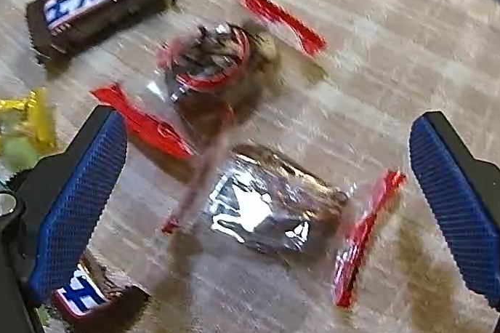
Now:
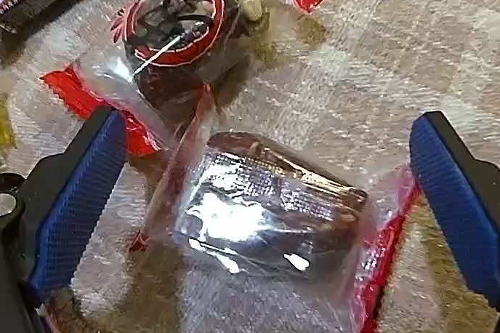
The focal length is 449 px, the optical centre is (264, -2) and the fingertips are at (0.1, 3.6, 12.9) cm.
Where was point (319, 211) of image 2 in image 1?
[312, 204]
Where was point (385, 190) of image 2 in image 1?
[362, 195]
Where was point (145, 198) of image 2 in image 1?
[171, 193]
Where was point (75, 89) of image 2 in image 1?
[122, 104]
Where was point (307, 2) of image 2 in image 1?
[311, 48]
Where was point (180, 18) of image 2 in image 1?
[213, 54]
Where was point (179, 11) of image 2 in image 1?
[212, 48]
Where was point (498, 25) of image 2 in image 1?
[463, 75]
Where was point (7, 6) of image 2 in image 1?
[60, 30]
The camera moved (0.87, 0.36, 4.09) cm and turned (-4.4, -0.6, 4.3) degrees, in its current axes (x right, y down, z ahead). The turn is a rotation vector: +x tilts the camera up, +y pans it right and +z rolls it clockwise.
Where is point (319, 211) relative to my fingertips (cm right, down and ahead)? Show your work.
Match in image 1: (312, 204)
Lens distortion: significant, but it mostly cancels in the depth
With the camera's turn undone = (312, 204) rotated by (4.4, 0.6, -4.3) degrees = (329, 160)
Shift in y = 160 − 211 = -51 px
Pixels from centre = 160 − (-2) = 162 px
Depth = (focal length × move down − pixels from centre × move ahead) / shift = (449 × 0.36 − 162 × 4.09) / (-51) = (161.64 − 662.58) / (-51) = -500.94 / (-51) = 9.8 cm
Right of the camera ≈ 1.3 cm
Down from the camera ≈ 5.1 cm
From the fingertips = (right, down, depth) − fingertips = (1.3, 5.1, 9.8) − (0.1, 3.6, 12.9) = (1.2, 1.5, -3.1) cm
Between the fingers? maybe
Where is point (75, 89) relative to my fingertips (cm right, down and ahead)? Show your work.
Match in image 1: (122, 104)
Lens distortion: too large to triangulate
Estimated depth ≈ 13.9 cm
Right of the camera ≈ -6.3 cm
Down from the camera ≈ 3.1 cm
From the fingertips = (right, down, depth) − fingertips = (-6.3, 3.1, 13.9) − (0.1, 3.6, 12.9) = (-6.4, -0.5, 1.0) cm
Between the fingers? no
